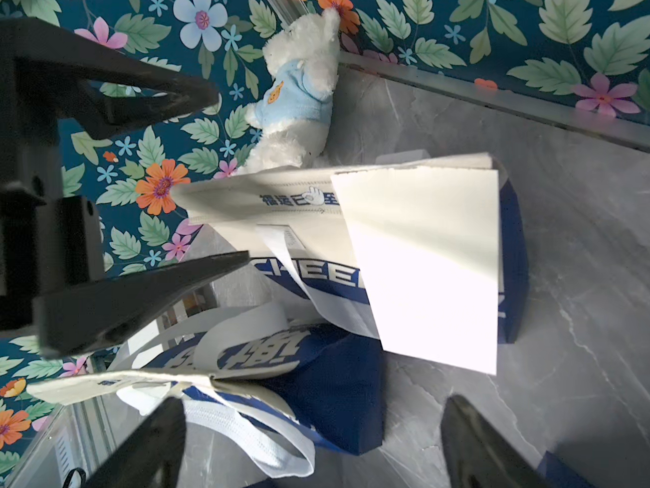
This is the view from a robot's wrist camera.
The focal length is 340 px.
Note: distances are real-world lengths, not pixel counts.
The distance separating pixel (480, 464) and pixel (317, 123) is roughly 0.441 m.
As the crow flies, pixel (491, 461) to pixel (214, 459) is 0.470 m.
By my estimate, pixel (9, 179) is 0.111 m from the camera.
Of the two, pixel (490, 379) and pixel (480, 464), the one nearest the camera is pixel (480, 464).
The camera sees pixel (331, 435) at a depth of 0.273 m.
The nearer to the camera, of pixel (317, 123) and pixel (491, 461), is pixel (491, 461).
